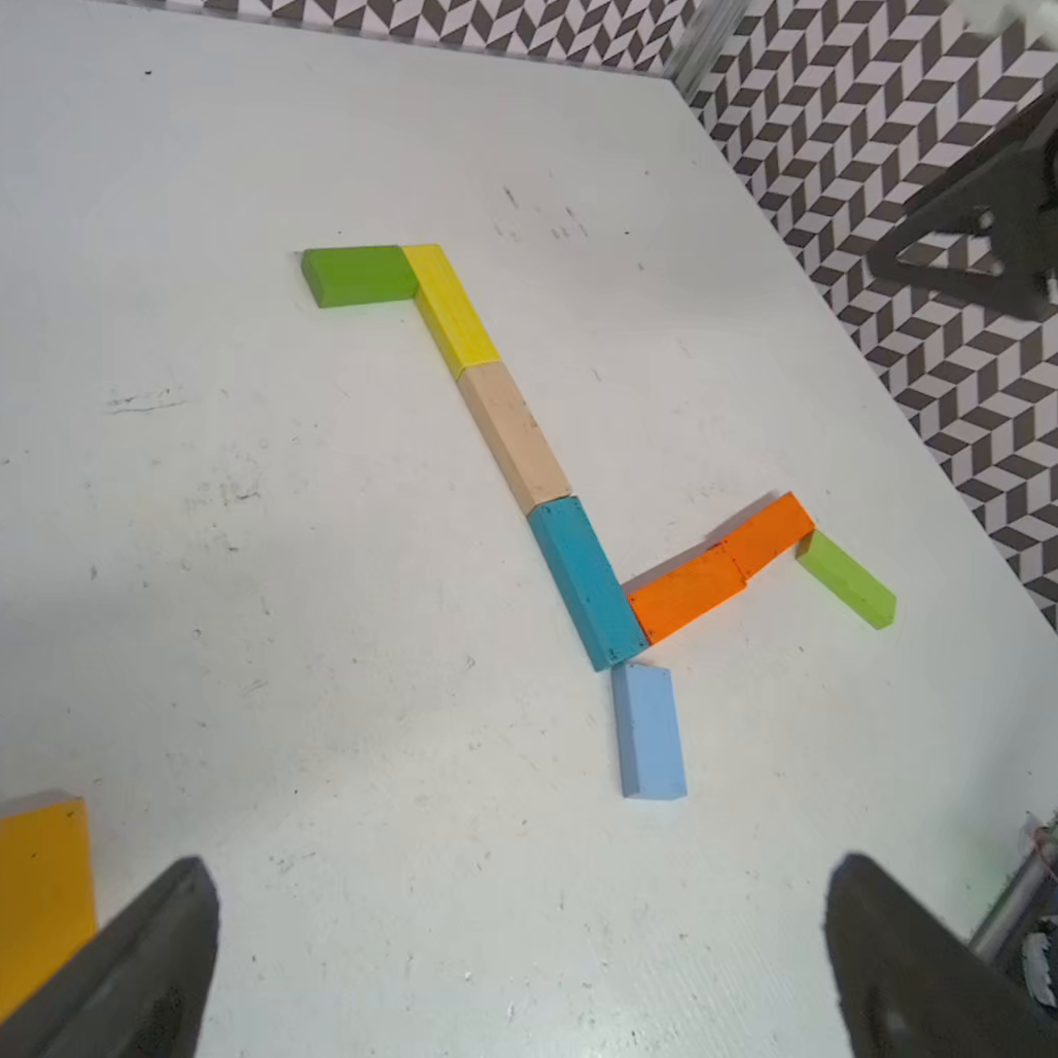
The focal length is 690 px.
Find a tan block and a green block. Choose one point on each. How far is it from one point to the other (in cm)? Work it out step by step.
Tan block: at (518, 443), depth ≈ 40.2 cm
Green block: at (353, 275), depth ≈ 40.6 cm
Offset in the image plane ≈ 13.4 cm
Depth offset = 40.6 - 40.2 = 0.4 cm
Total distance = sqrt(offset in the image plane^2 + depth offset^2) = sqrt(13.4^2 + 0.4^2) = 13.4 cm
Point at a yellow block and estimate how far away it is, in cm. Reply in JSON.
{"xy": [37, 892], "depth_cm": 22.4}
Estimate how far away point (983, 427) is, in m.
0.631
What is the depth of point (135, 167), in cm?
39.6
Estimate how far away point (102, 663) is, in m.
0.271
